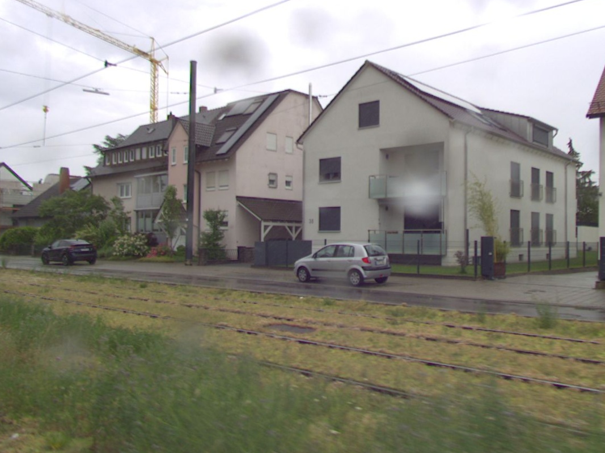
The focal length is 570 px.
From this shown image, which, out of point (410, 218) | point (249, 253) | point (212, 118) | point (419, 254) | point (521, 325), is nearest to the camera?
point (521, 325)

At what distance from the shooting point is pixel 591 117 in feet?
71.4

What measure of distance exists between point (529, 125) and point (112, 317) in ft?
102

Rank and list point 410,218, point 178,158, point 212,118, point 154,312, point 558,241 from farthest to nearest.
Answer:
1. point 212,118
2. point 178,158
3. point 558,241
4. point 410,218
5. point 154,312

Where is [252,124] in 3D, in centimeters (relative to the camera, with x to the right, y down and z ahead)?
(-349, -690, 3973)

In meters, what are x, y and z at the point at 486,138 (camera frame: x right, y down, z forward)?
(10.01, -4.66, 30.21)

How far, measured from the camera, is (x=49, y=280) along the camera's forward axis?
23.7 metres

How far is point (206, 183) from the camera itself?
40.3 metres

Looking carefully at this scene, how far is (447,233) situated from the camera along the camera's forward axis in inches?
1075

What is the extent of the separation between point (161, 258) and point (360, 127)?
15788 mm

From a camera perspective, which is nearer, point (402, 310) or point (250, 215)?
point (402, 310)

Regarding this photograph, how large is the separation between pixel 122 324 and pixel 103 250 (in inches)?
1360

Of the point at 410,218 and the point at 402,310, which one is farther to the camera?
the point at 410,218

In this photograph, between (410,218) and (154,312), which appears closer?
(154,312)

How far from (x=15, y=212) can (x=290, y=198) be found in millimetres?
43524

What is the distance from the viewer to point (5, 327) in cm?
945

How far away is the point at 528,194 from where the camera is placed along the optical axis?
34.5 metres

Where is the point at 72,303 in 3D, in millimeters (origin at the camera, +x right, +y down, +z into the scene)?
(-5989, 1951, 15223)

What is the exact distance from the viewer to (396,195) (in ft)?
94.4

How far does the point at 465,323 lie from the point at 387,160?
2086 cm

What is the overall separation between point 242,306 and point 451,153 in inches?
664

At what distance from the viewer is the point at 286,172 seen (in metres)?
41.4

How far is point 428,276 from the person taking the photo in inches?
904
